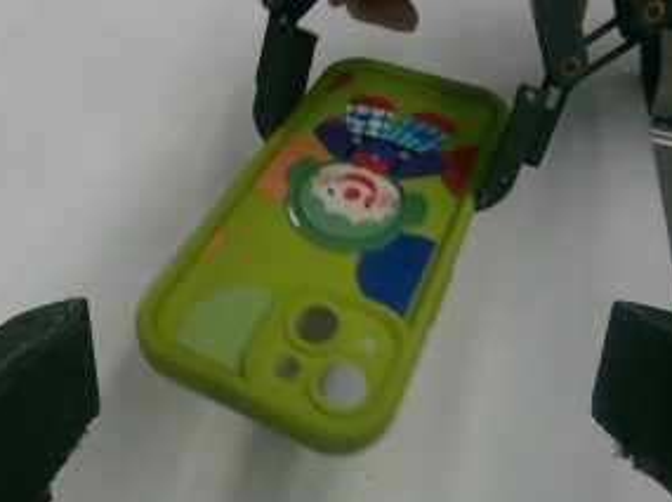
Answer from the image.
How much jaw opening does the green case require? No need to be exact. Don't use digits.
Seven centimetres

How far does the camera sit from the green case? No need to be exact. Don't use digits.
Fourteen centimetres

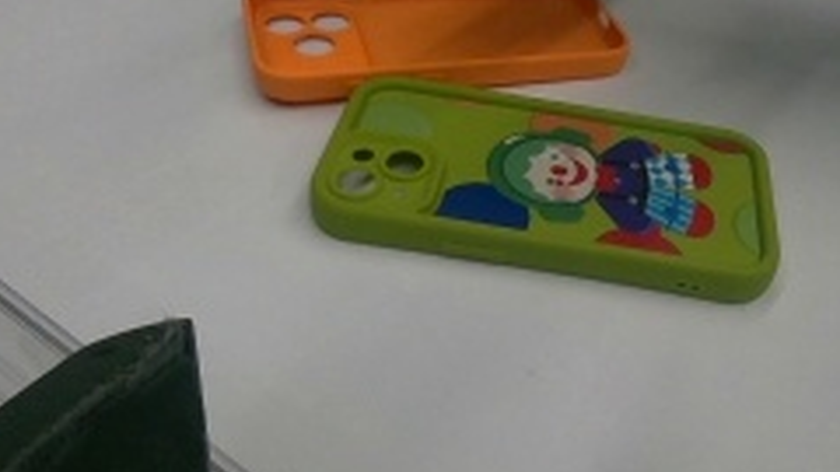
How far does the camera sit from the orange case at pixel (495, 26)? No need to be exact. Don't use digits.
Thirty-three centimetres

